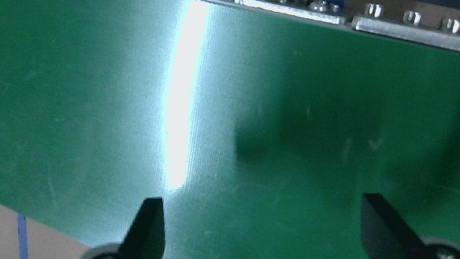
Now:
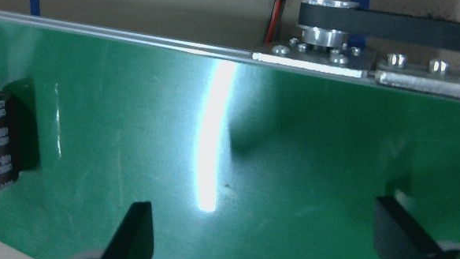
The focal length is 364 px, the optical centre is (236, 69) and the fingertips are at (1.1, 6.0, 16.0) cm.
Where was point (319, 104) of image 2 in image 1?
[297, 50]
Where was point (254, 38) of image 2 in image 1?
out of view
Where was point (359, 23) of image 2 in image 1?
out of view
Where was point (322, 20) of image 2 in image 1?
out of view
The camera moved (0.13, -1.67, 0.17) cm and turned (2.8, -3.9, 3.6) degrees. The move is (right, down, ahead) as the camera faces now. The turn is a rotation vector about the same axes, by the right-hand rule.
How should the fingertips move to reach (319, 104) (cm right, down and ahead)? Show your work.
Match in image 1: (297, 50)
Lens distortion: small
With the camera's turn undone = (297, 50) rotated by (-2.8, 3.9, -3.6) degrees = (322, 63)
Disparity in y = 63 - 104 = -41 px
Pixels from centre = 63 - 69 = -6 px
Depth = (focal length × move down - pixels from centre × move ahead) / disparity = (364 × (-1.67) - (-6) × 0.17) / (-41) = (-607.88 - (-1.02)) / (-41) = -606.86 / (-41) = 14.8 cm
Right of the camera = (x - centre x) × depth / focal length = (319 - 236) × 14.8 / 364 = 3.4 cm
Down from the camera = (y - centre y) × depth / focal length = (104 - 69) × 14.8 / 364 = 1.4 cm
From the fingertips = (right, down, depth) - fingertips = (3.4, 1.4, 14.8) - (1.1, 6.0, 16.0) = (2.3, -4.6, -1.2) cm
Between the fingers? no
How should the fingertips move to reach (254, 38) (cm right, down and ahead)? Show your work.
Match in image 1: out of view, so can't triangulate
Depth by eye ≈ 22.5 cm
Right of the camera = (x - centre x) × depth / focal length = (254 - 236) × 22.5 / 364 = 1.1 cm
Down from the camera = (y - centre y) × depth / focal length = (38 - 69) × 22.5 / 364 = -1.9 cm
From the fingertips = (right, down, depth) - fingertips = (1.1, -1.9, 22.5) - (1.1, 6.0, 16.0) = (0.0, -7.9, 6.5) cm
Between the fingers? no
